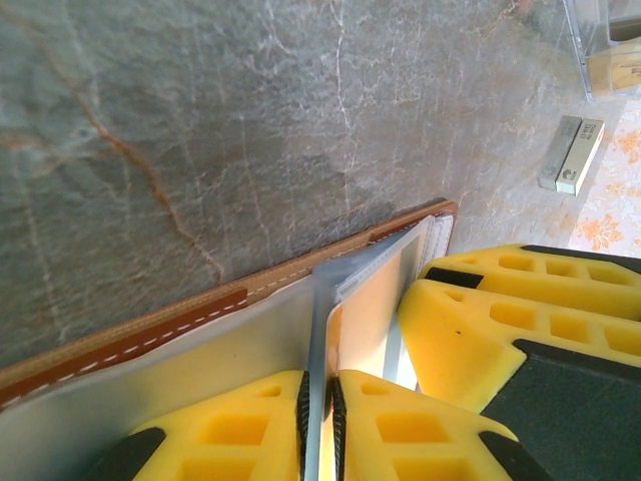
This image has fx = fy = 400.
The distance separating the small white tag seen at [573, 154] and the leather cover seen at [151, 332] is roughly 35.2 cm.
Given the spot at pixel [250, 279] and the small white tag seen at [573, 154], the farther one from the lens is the small white tag seen at [573, 154].
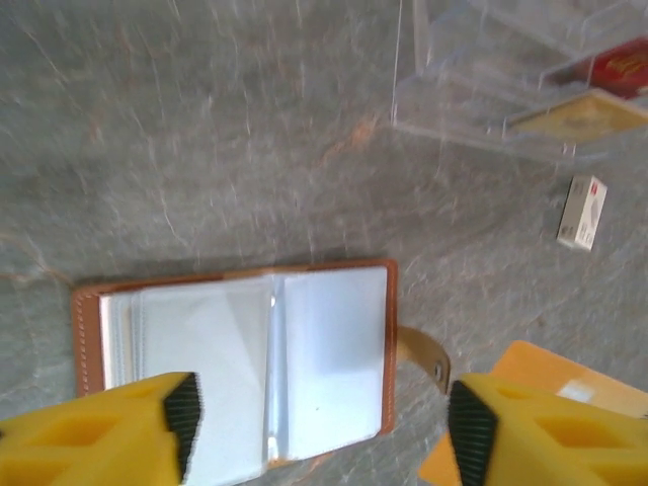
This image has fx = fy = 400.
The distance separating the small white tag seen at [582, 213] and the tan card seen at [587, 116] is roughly 9.5 cm.
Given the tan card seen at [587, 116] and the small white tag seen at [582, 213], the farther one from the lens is the small white tag.
